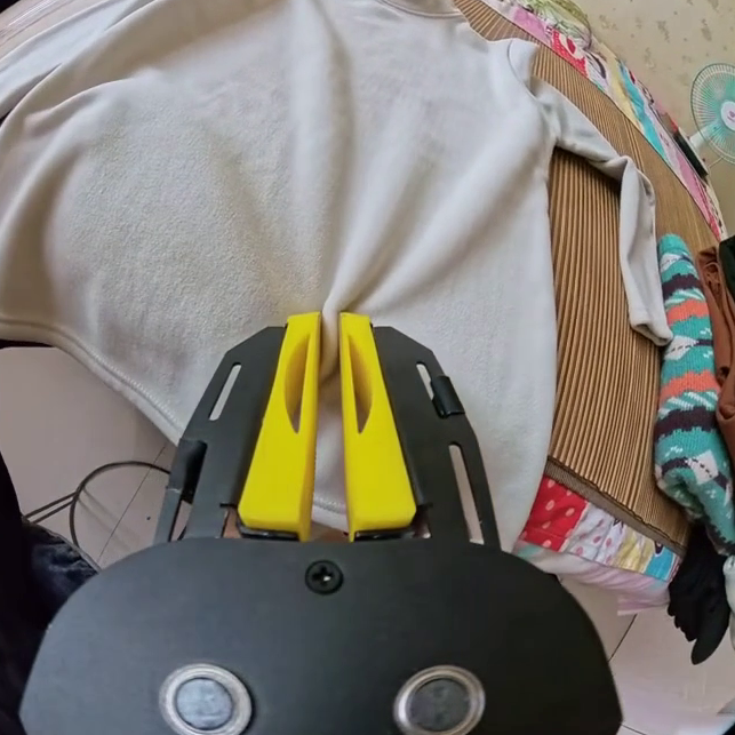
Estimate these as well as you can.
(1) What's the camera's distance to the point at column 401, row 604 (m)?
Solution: 0.046
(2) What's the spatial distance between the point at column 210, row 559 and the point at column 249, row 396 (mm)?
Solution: 45
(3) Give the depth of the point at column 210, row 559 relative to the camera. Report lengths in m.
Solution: 0.047
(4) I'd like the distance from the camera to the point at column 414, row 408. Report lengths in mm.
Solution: 86
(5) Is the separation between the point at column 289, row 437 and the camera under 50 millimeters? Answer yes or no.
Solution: no
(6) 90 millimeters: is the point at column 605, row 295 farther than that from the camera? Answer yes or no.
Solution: yes
